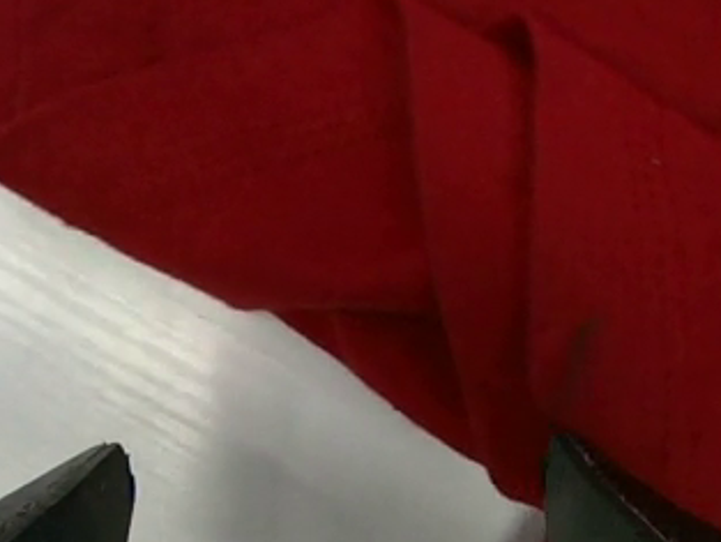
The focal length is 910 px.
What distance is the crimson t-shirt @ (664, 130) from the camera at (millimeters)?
about 151 millimeters
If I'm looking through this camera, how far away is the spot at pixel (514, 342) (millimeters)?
about 149 millimeters
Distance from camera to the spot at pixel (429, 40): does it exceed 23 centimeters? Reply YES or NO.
NO
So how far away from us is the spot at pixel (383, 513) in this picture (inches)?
about 7.2 inches
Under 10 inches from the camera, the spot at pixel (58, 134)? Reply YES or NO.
YES
